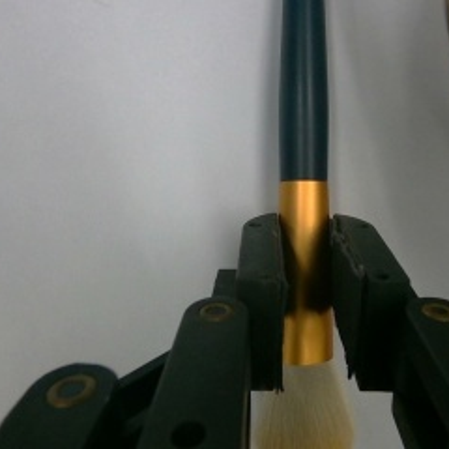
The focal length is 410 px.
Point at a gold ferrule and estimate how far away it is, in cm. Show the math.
Location: (302, 193)
Edge pixels: (303, 181), (308, 363)
Span in the image = sqrt((308 - 303)^2 + (363 - 181)^2) = 182 px
Real span: about 3.8 cm
Depth = focal length * real span / span in the image = 410 * 3.8 / 182 = 8.6 cm
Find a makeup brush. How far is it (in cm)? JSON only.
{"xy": [305, 418], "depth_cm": 8.2}
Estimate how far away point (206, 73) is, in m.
0.11
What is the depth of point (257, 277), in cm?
6.9
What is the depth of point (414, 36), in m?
0.12
